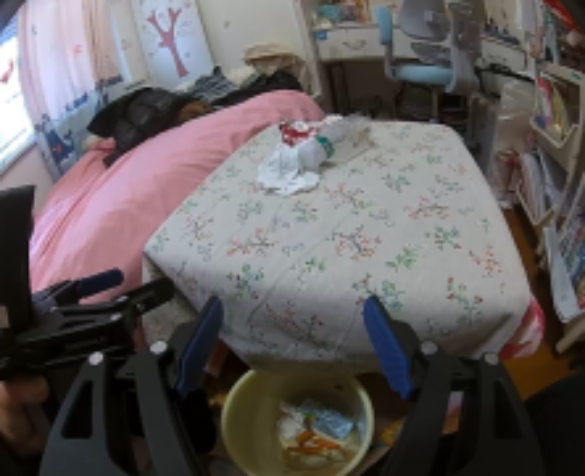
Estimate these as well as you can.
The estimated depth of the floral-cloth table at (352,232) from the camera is 0.256 m.
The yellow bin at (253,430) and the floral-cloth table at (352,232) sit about 0.405 m from each other.
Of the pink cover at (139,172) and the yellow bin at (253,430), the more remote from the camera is the pink cover.
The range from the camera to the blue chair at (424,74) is 0.646 m.
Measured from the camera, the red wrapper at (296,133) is 0.465 m away.
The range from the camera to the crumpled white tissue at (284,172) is 0.369 m.
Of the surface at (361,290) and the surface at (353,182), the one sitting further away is the surface at (353,182).
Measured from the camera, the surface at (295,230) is 0.278 m away.
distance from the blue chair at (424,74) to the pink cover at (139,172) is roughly 1.010 m
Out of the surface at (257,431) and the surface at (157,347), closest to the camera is the surface at (157,347).
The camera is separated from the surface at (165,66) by 1.253 m.
